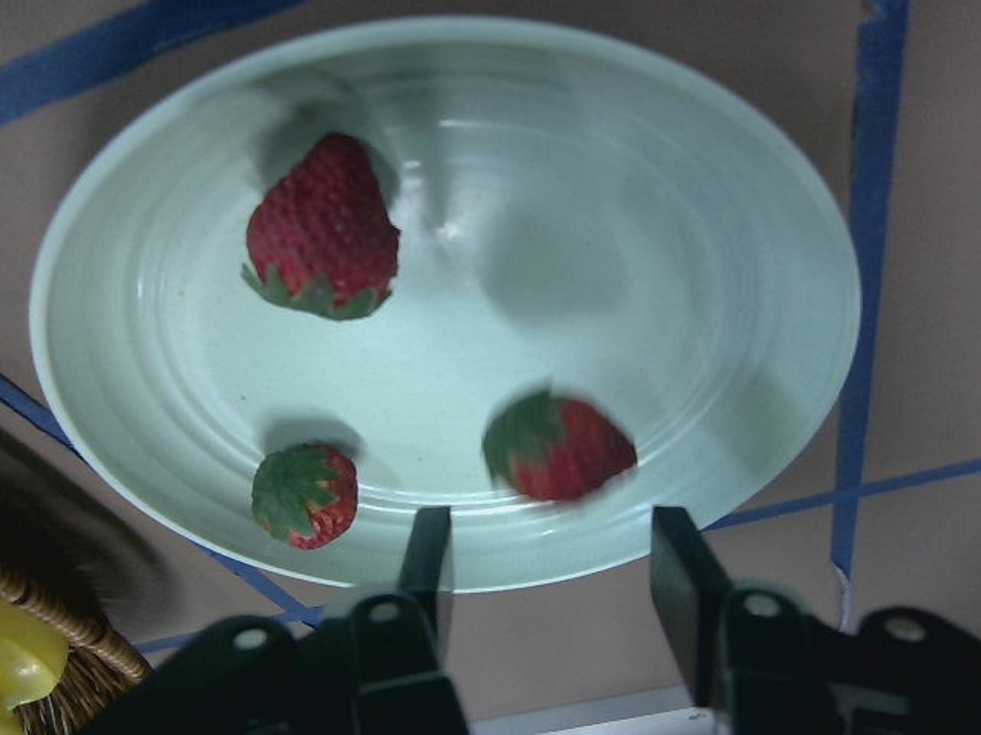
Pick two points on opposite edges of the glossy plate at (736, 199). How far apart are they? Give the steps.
Actual size ≈ 17.9 cm
Edges: (33, 283), (858, 323)
Size in the image = √((858 - 33)² + (323 - 283)²) = 826 px
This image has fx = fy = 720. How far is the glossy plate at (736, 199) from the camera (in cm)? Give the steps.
Distance = focal length × actual size / size in the image = 720 × 17.9 / 826 = 15.6 cm
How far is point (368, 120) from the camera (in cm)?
13.8
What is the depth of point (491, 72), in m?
0.127
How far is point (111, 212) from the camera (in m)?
0.137
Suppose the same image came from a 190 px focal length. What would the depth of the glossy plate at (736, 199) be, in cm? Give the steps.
Distance = focal length × actual size / size in the image = 190 × 17.9 / 826 = 4.1 cm
